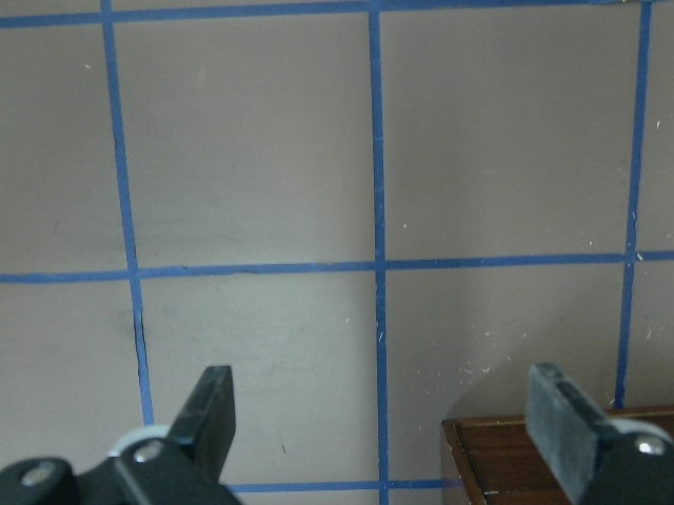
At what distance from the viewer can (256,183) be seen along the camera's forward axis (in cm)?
45.9

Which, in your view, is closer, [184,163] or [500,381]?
[184,163]

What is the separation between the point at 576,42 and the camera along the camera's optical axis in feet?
1.431

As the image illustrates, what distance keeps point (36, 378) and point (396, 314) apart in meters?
0.367

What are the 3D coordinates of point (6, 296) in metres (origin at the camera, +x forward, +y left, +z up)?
(0.479, 0.331, -0.044)

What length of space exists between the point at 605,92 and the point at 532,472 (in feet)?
1.124

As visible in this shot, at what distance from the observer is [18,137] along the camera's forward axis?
0.454 m

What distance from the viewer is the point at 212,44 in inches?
17.29

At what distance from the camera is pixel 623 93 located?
44.3 cm

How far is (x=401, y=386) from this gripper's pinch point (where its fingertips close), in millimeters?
349

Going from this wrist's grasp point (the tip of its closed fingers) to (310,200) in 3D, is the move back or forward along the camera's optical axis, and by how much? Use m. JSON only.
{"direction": "forward", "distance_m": 0.302}

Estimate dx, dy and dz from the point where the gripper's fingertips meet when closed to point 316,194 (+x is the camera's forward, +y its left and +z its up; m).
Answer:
(0.301, 0.038, 0.092)

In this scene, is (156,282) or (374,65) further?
(156,282)

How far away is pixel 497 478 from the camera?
413 millimetres

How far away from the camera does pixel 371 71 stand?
0.442m

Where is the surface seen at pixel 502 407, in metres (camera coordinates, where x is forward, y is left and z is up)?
(0.494, -0.158, -0.157)

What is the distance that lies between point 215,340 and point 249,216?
0.128 metres

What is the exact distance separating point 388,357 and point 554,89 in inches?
11.54

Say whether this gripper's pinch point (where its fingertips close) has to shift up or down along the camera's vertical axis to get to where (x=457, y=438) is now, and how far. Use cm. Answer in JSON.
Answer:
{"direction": "down", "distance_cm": 13.6}

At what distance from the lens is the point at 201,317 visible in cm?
48.1

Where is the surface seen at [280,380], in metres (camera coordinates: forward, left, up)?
(0.491, 0.064, -0.129)

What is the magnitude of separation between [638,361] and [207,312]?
1.397 ft

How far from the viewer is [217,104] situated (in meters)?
0.448

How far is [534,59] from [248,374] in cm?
40.0

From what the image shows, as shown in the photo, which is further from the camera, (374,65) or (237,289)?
(237,289)
